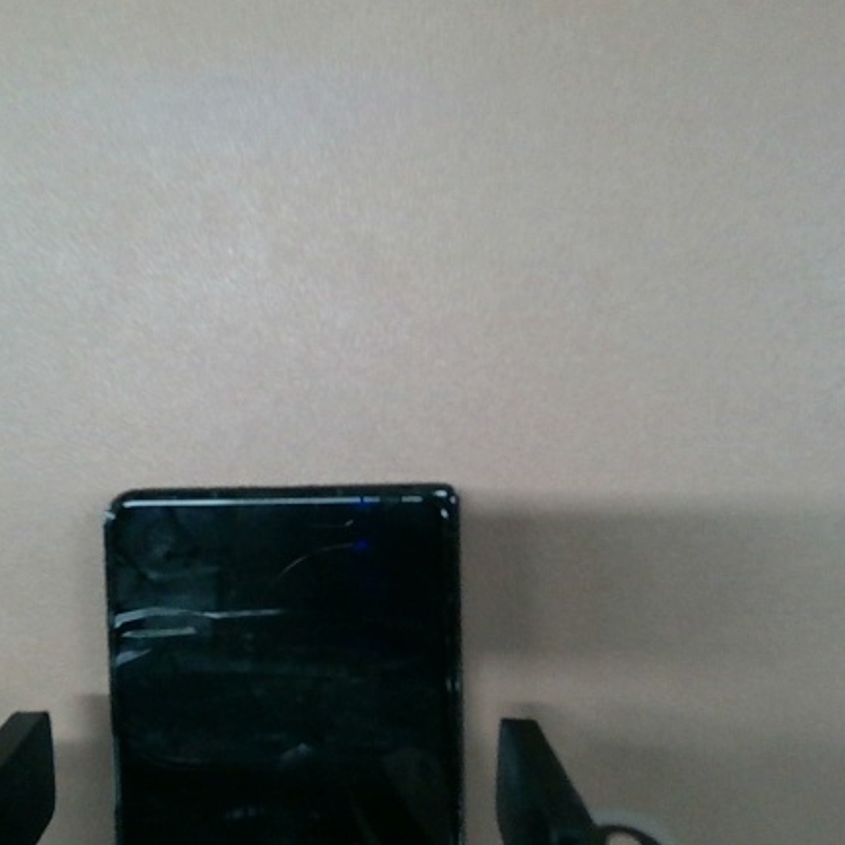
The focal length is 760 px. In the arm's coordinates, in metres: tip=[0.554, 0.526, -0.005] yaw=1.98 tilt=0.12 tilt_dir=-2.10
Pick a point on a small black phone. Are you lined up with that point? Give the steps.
Small black phone: pixel (285, 661)
Going straight down, the gripper lands at: (282, 736)
Offset right in the image ≈ 0.003 m
Offset up in the image ≈ 0.022 m
Image right, in the arm's axes = (cos(yaw), sin(yaw)) = (cos(1.98), sin(1.98)) = (-0.398, 0.917)
Image up, in the arm's axes = (-sin(yaw), cos(yaw)) = (-0.917, -0.398)
Move = offset right × image right + offset up × image up = 0.003 × (-0.398, 0.917) + 0.022 × (-0.917, -0.398) = (-0.021, -0.006) m
Target = tip + move = (0.554, 0.526) + (-0.021, -0.006) = (0.533, 0.520) m
Distance to move = √((-0.021)² + (-0.006)²) = 0.022 m
Lined up (within 0.02 m)? 0.022 ≥ 0.02, so no
